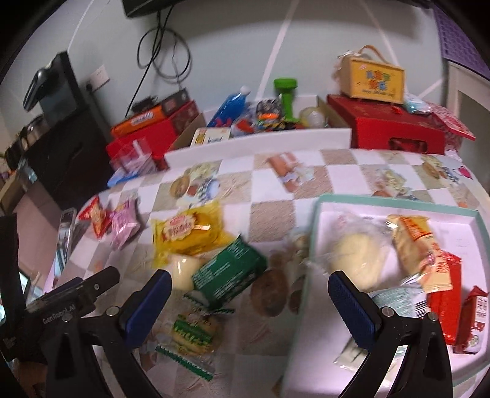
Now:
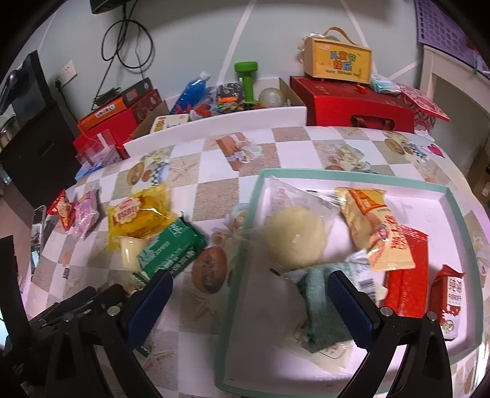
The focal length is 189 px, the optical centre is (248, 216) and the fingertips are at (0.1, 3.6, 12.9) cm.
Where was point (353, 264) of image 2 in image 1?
[411, 288]
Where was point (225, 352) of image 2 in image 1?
[285, 369]
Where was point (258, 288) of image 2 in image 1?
[319, 310]
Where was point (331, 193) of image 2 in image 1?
[383, 219]
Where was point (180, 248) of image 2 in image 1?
[242, 270]
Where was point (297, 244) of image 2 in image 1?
[362, 270]
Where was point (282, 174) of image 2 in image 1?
[340, 199]
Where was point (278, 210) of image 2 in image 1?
[339, 235]
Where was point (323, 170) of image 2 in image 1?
[374, 197]
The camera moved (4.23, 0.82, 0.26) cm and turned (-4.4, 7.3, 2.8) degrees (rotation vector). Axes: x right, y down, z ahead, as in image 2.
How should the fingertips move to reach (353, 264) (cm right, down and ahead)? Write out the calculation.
Same point in image 1: (411, 288)
Lens distortion: too large to triangulate
Depth ≈ 11.8 cm
Right of the camera ≈ 7.6 cm
Down from the camera ≈ 3.5 cm
Offset = (right, down, depth) - fingertips = (7.6, 3.5, 11.8) - (0.1, 3.6, 12.9) = (7.5, -0.1, -1.1) cm
Between the fingers? no
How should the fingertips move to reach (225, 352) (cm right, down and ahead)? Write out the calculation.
Same point in image 1: (285, 369)
Lens distortion: too large to triangulate
Depth ≈ 12.3 cm
Right of the camera ≈ -1.9 cm
Down from the camera ≈ 11.0 cm
Offset = (right, down, depth) - fingertips = (-1.9, 11.0, 12.3) - (0.1, 3.6, 12.9) = (-2.0, 7.4, -0.6) cm
Between the fingers? no
